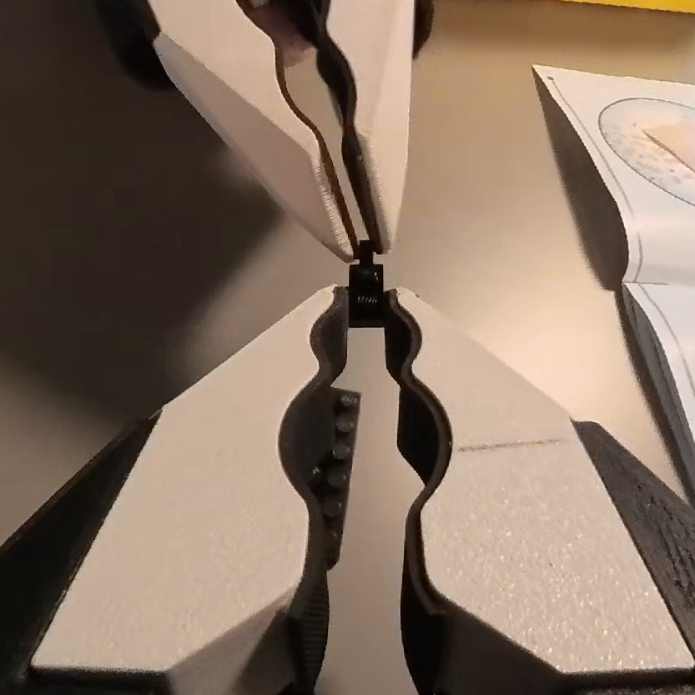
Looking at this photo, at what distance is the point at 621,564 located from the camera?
73 millimetres

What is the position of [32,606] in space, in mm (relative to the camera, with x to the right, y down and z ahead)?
(-33, 27, 72)

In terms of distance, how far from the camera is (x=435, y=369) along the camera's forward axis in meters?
0.107

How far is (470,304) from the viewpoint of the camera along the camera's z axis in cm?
22.2

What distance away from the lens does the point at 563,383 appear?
212 millimetres

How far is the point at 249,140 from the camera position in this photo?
0.152 meters

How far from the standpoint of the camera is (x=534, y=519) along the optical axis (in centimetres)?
7.9

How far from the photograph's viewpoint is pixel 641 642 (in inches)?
2.57

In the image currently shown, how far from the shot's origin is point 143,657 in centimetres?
6.6

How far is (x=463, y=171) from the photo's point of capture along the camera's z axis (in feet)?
0.850
